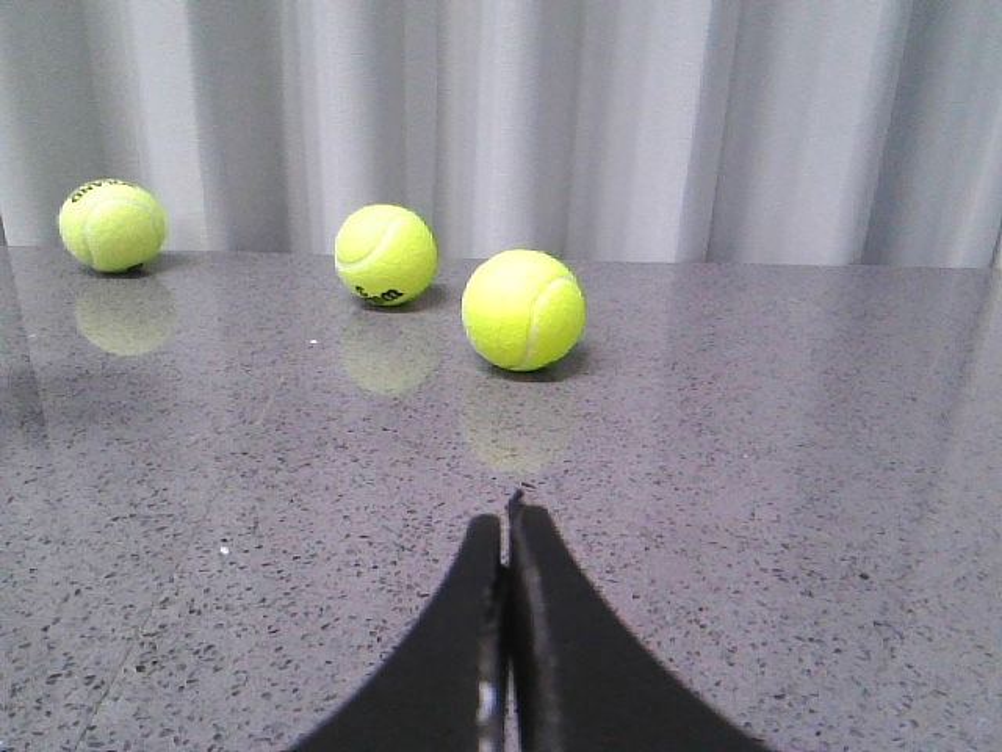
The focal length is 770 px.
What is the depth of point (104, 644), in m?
0.227
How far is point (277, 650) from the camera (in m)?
0.228
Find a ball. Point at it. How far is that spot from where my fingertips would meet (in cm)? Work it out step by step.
Where the fingertips would meet: pixel (516, 569), depth ≈ 11.7 cm
Ball: pixel (523, 301), depth ≈ 39.5 cm
Forward = object depth - fingertip depth = 39.5 - 11.7 = 27.8 cm
Right of the fingertips ≈ 1.1 cm
Down from the fingertips ≈ -6.1 cm
Distance = √(forward² + right² + down²) = √(27.8² + 1.1² + (-6.1)²) = 28.5 cm
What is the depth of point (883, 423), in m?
0.388
